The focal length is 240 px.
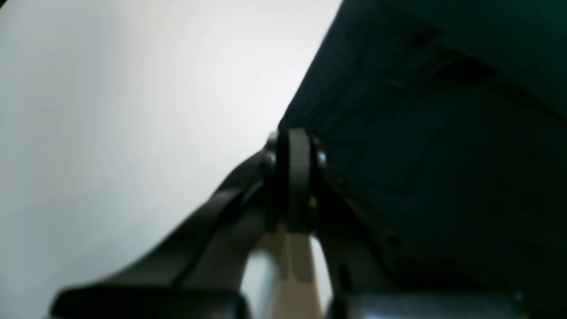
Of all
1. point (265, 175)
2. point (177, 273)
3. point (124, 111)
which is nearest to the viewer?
point (177, 273)

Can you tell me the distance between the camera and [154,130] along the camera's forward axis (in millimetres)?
132

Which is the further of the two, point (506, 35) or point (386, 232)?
point (506, 35)

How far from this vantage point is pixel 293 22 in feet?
0.481

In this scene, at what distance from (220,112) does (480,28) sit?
0.172 metres

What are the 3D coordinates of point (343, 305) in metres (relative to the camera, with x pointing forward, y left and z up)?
(0.038, -0.009, -0.022)

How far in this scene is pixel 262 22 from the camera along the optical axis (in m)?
0.145

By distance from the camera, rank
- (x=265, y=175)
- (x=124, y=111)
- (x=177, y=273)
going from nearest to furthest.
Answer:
(x=177, y=273)
(x=265, y=175)
(x=124, y=111)

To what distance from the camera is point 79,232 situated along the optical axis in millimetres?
123

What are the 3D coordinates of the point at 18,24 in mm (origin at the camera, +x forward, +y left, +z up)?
(131, 152, 78)

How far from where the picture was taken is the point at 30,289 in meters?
0.119

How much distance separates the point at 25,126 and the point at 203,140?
0.295ft

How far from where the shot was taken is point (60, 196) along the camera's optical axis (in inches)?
4.89

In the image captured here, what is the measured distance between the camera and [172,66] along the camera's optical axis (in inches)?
5.35

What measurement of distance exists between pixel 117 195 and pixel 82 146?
3.2cm

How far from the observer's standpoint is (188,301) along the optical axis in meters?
0.038

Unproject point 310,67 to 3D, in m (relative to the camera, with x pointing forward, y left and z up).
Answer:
(0.143, -0.013, 0.056)

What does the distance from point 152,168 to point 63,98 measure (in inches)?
2.33

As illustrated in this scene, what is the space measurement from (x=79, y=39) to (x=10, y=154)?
71 mm

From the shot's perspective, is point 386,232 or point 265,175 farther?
point 265,175

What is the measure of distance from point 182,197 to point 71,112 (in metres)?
0.074

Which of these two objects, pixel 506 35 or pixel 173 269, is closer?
pixel 173 269

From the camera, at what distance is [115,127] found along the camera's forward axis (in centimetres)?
12.9
